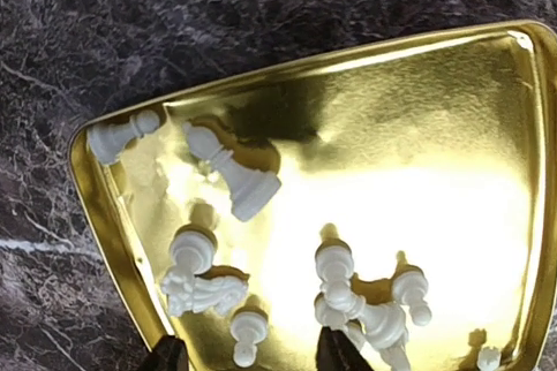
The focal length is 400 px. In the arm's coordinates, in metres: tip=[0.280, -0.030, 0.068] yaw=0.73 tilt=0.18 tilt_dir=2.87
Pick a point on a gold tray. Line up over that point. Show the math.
Gold tray: at (421, 144)
Where the gripper would land: (265, 245)
Error right in the picture ≈ 0.054 m
Error up in the picture ≈ 0.041 m
Picture right, in the arm's axes = (cos(yaw), sin(yaw)) = (cos(0.73), sin(0.73)) = (0.745, 0.667)
Picture up, in the arm's axes = (-sin(yaw), cos(yaw)) = (-0.667, 0.745)
Move = error right · picture right + error up · picture up = 0.054 · (0.745, 0.667) + 0.041 · (-0.667, 0.745) = (0.013, 0.067) m
Goal = tip + move = (0.280, -0.030) + (0.013, 0.067) = (0.293, 0.037) m
Distance to move = √(0.013² + 0.067²) = 0.068 m
Lined up to begin with (within 0.02 m)? 0.068 ≥ 0.02, so no
